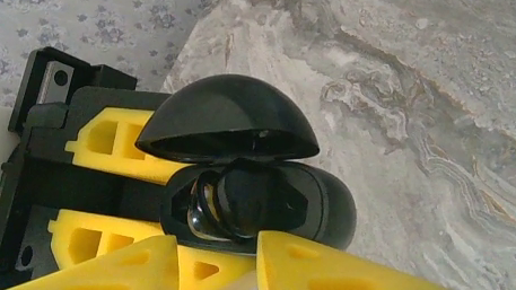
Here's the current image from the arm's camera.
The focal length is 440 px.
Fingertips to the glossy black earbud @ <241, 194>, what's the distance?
roughly 1.3 centimetres
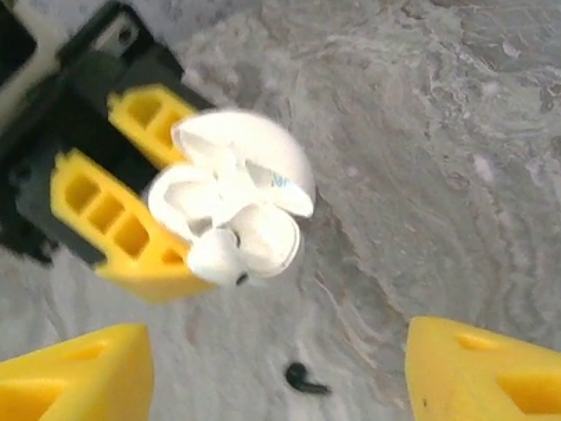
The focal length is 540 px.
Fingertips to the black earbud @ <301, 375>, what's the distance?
roughly 30.2 centimetres
